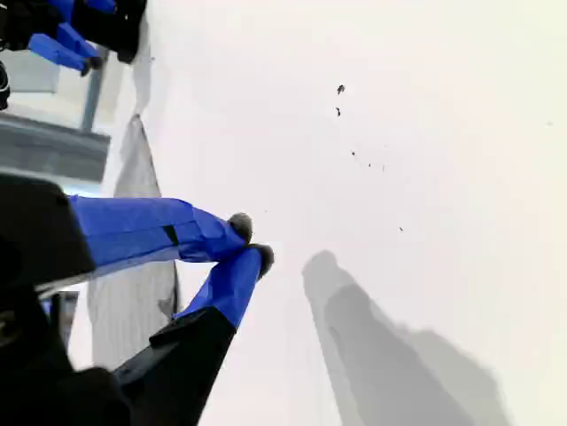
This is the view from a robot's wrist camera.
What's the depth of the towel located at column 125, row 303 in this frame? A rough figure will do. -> 40 centimeters
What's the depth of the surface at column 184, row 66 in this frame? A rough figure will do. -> 33 centimeters
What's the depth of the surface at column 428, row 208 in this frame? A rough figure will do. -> 11 centimeters
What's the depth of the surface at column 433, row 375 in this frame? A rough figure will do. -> 11 centimeters
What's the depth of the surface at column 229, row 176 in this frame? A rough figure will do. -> 23 centimeters
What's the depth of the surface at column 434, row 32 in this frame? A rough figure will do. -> 12 centimeters
